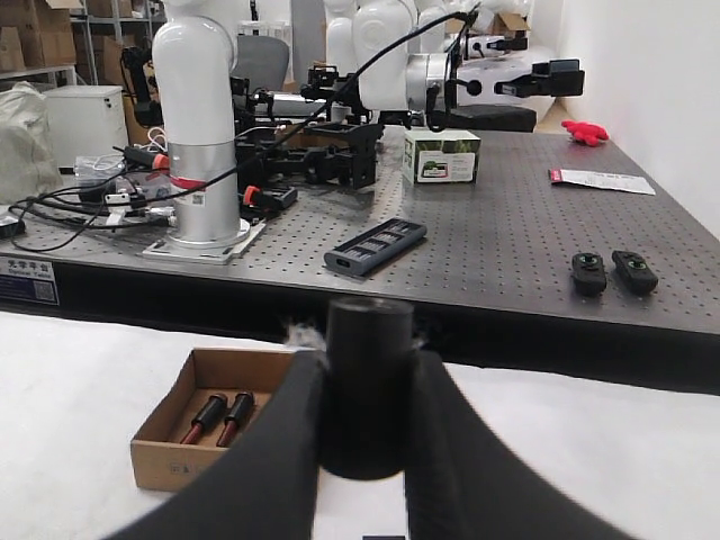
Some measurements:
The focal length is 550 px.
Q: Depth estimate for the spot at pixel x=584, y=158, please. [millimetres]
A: About 1466 millimetres
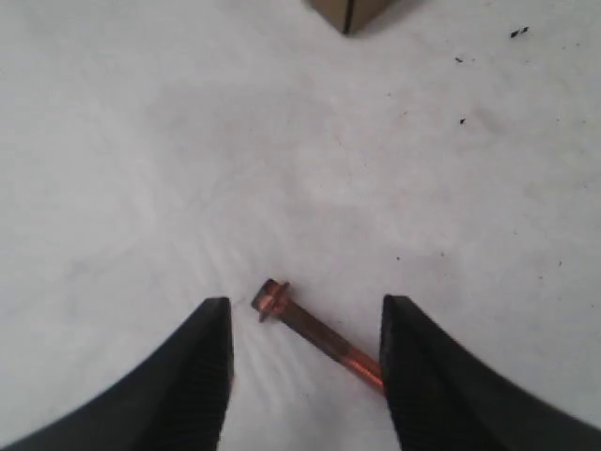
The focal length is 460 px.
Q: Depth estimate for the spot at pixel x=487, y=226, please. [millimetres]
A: About 214 millimetres
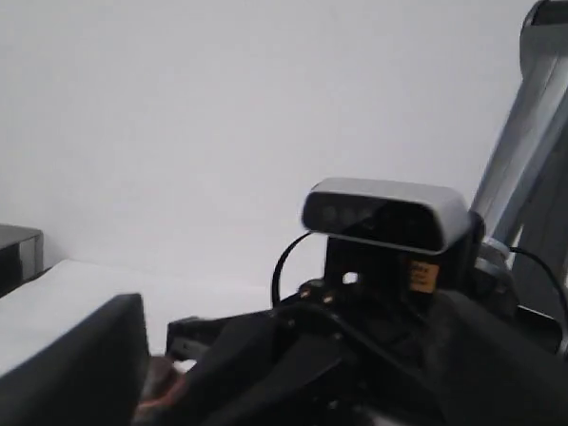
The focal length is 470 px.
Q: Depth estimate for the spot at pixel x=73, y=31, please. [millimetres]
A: About 815 millimetres
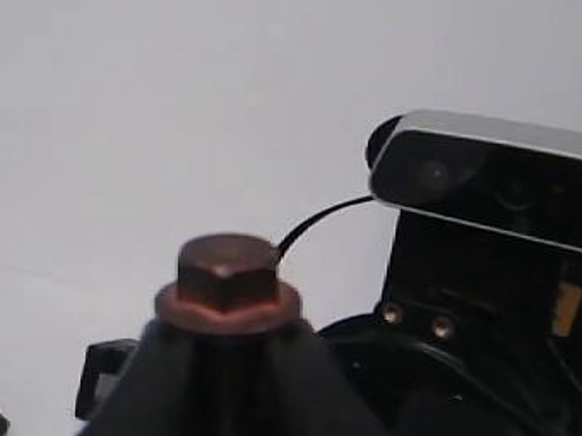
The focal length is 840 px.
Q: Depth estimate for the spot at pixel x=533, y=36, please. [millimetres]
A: About 760 millimetres
